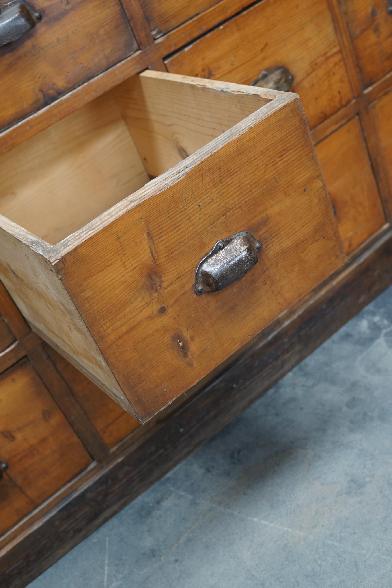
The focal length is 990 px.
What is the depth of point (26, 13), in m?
1.194
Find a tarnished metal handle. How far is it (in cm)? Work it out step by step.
Position in the image: (226, 262)
Opposite edges: (195, 290), (255, 238)
Span in the image = sqrt((255 - 195)^2 + (290 - 238)^2) = 79 px
Real span ≈ 8.7 cm
Distance = focal length * real span / span in the image = 990 * 8.7 / 79 = 109.0 cm
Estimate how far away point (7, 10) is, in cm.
118.7
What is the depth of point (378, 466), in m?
1.405
